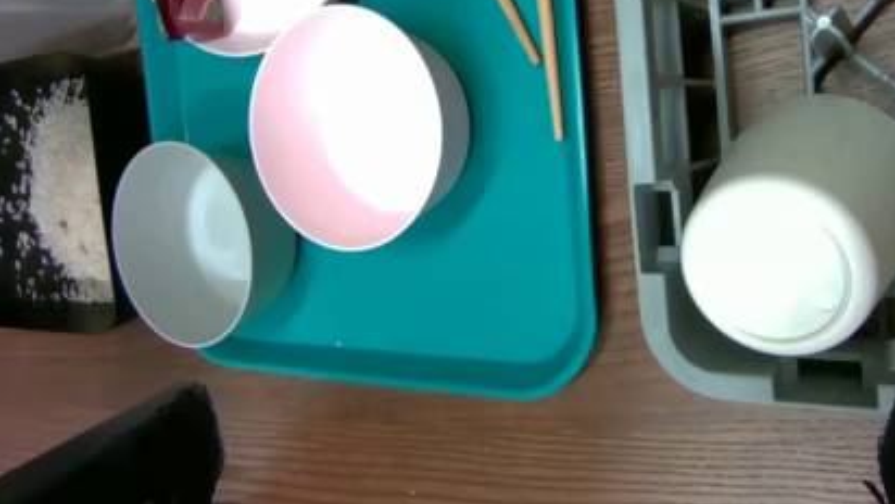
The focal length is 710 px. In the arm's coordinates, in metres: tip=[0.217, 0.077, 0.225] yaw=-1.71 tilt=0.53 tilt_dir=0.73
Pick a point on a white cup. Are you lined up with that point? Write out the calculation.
White cup: pixel (811, 209)
Going straight down, the gripper lands at: (719, 248)
Gap right in the picture ≈ 0.024 m
Gap up in the picture ≈ 0.014 m
Picture right, in the arm's axes = (cos(yaw), sin(yaw)) = (cos(-1.71), sin(-1.71)) = (-0.139, -0.990)
Picture up, in the arm's axes = (-sin(yaw), cos(yaw)) = (0.990, -0.139)
Move = gap right * picture right + gap up * picture up = 0.024 * (-0.139, -0.990) + 0.014 * (0.990, -0.139) = (0.011, -0.026) m
New position = tip + move = (0.217, 0.077) + (0.011, -0.026) = (0.228, 0.051) m
Distance to move = sqrt(0.011^2 + (-0.026)^2) = 0.028 m
Lined up (within 0.02 m)? 0.028 >= 0.02, so no
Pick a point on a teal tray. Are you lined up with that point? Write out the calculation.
Teal tray: pixel (455, 311)
Going straight down, the gripper lands at: (719, 248)
Gap right in the picture ≈ -0.161 m
Gap up in the picture ≈ -0.073 m
Picture right, in the arm's axes = (cos(yaw), sin(yaw)) = (cos(-1.71), sin(-1.71)) = (-0.139, -0.990)
Picture up, in the arm's axes = (-sin(yaw), cos(yaw)) = (0.990, -0.139)
Move = gap right * picture right + gap up * picture up = -0.161 * (-0.139, -0.990) + (-0.073) * (0.990, -0.139) = (-0.050, 0.170) m
New position = tip + move = (0.217, 0.077) + (-0.050, 0.170) = (0.167, 0.247) m
Distance to move = sqrt((-0.050)^2 + 0.170^2) = 0.177 m
Lined up (within 0.02 m)? 0.177 >= 0.02, so no
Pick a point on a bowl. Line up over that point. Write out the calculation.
Bowl: pixel (359, 103)
Going straight down, the gripper lands at: (719, 248)
Gap right in the picture ≈ -0.214 m
Gap up in the picture ≈ 0.039 m
Picture right, in the arm's axes = (cos(yaw), sin(yaw)) = (cos(-1.71), sin(-1.71)) = (-0.139, -0.990)
Picture up, in the arm's axes = (-sin(yaw), cos(yaw)) = (0.990, -0.139)
Move = gap right * picture right + gap up * picture up = -0.214 * (-0.139, -0.990) + 0.039 * (0.990, -0.139) = (0.068, 0.206) m
New position = tip + move = (0.217, 0.077) + (0.068, 0.206) = (0.285, 0.283) m
Distance to move = sqrt(0.068^2 + 0.206^2) = 0.217 m
Lined up before moving (within 0.02 m)? 0.217 >= 0.02, so no
